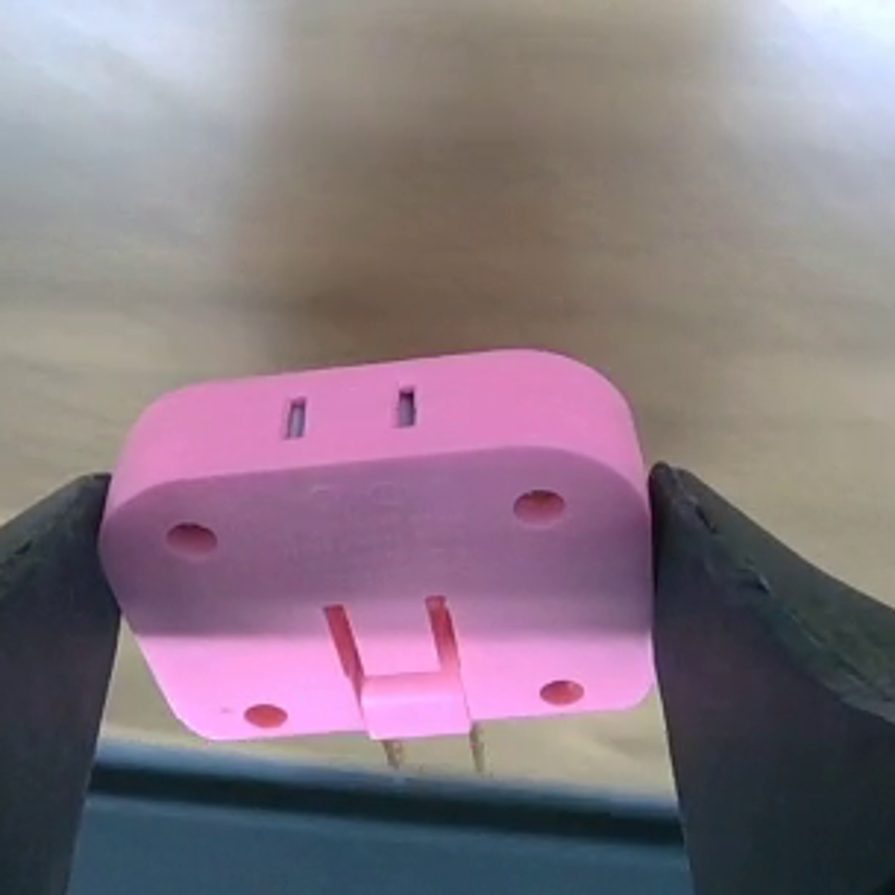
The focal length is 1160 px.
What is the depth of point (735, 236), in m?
0.17
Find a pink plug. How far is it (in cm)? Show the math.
Position in the image: (394, 550)
Edges: (114, 582), (648, 523)
Apparent size = √((648 - 114)² + (582 - 523)²) = 537 px
Actual size ≈ 6.3 cm
Depth = focal length · actual size / apparent size = 1160 · 6.3 / 537 = 13.6 cm
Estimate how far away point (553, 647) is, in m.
0.14
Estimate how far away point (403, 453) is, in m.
0.13
